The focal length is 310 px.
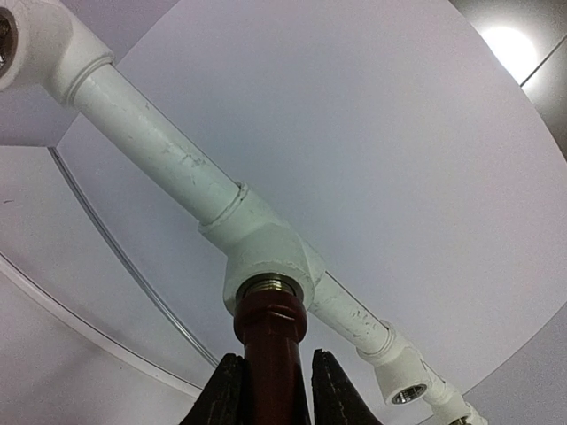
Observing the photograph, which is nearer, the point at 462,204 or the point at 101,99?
the point at 101,99

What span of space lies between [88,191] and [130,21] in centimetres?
41.3

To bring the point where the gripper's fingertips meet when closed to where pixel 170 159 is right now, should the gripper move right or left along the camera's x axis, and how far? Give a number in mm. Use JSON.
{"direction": "left", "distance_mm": 46}

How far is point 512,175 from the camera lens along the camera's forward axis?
0.514 metres

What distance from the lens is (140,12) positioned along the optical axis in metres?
0.512

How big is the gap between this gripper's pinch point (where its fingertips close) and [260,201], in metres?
0.075

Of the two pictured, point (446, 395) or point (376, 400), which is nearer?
point (446, 395)

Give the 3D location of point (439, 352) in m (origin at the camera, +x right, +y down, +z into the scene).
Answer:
(0.367, 0.314, 0.573)

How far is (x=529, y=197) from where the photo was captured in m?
0.511

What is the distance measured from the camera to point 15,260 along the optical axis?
366 mm

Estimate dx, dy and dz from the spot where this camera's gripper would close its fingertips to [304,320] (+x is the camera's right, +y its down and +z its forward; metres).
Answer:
(0.007, -0.014, 0.007)

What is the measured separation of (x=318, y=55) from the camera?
1.781ft

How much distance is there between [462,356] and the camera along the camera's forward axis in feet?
1.861

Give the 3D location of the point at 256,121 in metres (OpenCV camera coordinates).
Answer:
(-0.040, -0.177, 0.573)

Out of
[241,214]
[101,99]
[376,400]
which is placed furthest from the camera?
[376,400]

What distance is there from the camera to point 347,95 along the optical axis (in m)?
0.545

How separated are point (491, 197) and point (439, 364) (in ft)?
1.282

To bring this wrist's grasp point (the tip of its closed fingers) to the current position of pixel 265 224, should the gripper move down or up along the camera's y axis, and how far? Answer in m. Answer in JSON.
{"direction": "up", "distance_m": 0.046}

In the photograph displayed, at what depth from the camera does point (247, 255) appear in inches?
4.83

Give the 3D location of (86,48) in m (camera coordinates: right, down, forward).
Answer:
(-0.076, -0.066, 0.093)

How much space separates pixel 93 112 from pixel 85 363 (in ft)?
1.428

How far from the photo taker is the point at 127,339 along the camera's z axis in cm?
47.2

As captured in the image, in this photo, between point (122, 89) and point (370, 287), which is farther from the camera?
point (370, 287)

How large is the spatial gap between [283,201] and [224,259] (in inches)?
6.89

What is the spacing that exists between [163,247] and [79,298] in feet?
0.759

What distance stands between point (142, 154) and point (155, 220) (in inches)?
22.15

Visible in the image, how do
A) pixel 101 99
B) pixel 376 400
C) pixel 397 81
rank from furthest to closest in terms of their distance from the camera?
pixel 376 400
pixel 397 81
pixel 101 99
